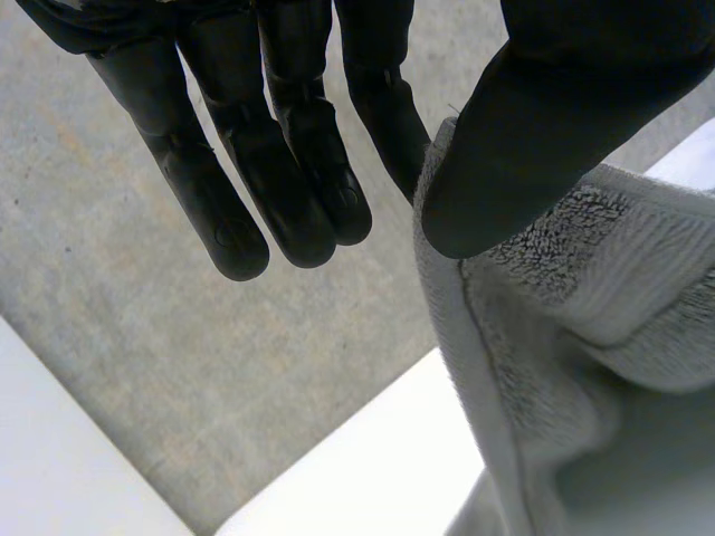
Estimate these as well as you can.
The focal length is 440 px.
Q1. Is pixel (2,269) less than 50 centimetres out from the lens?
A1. No.

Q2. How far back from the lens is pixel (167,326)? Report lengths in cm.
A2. Approx. 66.2 centimetres.

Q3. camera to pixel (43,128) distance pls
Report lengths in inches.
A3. Approx. 24.5 inches.

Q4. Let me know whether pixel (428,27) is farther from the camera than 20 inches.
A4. Yes.

